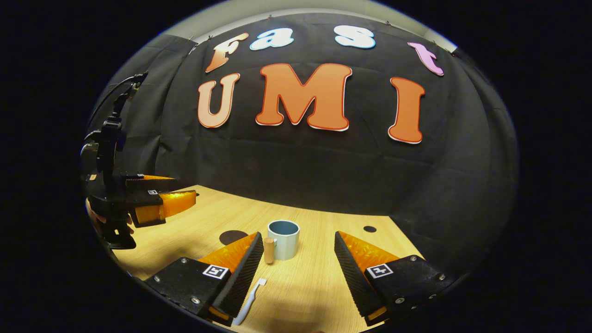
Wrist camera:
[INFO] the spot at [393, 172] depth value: 0.533 m
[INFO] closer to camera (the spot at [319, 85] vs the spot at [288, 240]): the spot at [288, 240]
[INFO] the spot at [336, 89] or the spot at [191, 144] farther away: the spot at [191, 144]
